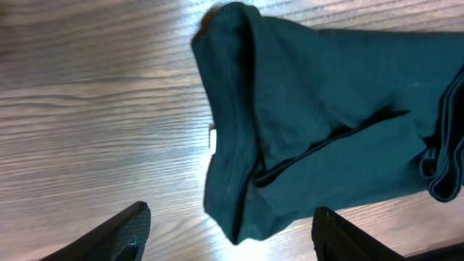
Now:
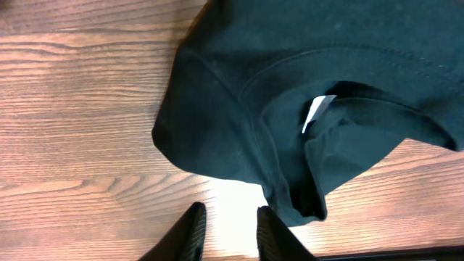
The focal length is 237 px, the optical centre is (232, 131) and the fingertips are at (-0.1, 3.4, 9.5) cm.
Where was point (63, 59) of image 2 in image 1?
[71, 112]
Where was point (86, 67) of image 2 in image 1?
[99, 118]
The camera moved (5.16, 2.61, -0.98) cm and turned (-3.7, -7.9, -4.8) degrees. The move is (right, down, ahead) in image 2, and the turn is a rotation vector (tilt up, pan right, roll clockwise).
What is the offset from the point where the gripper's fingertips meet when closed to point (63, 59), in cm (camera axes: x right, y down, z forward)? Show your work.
Match in image 1: (71, 112)
Lens distortion: small
Without the rotation = (71, 112) rotated by (3.7, 7.9, 4.8) degrees = (116, 87)
Parallax in x = 116 - 63 = 53 px
Pixels from centre = 116 - 232 = -116 px
Depth = (focal length · move right - pixels from centre · move ahead) / parallax = (237 · 5.16 - (-116) · (-0.98)) / 53 = (1222.92 - 113.68) / 53 = 1109.24 / 53 = 20.9 cm
Right of the camera ≈ -15.2 cm
Down from the camera ≈ -6.4 cm
Offset = (right, down, depth) - fingertips = (-15.2, -6.4, 20.9) - (-0.1, 3.4, 9.5) = (-15.1, -9.8, 11.4) cm
Between the fingers? no
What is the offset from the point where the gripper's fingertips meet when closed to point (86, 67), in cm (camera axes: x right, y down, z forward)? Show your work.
Match in image 1: (99, 118)
Lens distortion: small
Without the rotation = (99, 118) rotated by (3.7, 7.9, 4.8) degrees = (140, 95)
Parallax in x = 140 - 86 = 54 px
Pixels from centre = 140 - 232 = -92 px
Depth = (focal length · move right - pixels from centre · move ahead) / parallax = (237 · 5.16 - (-92) · (-0.98)) / 54 = (1222.92 - 90.16) / 54 = 1132.76 / 54 = 21.0 cm
Right of the camera ≈ -13.2 cm
Down from the camera ≈ -5.7 cm
Offset = (right, down, depth) - fingertips = (-13.2, -5.7, 21.0) - (-0.1, 3.4, 9.5) = (-13.1, -9.1, 11.5) cm
Between the fingers? no
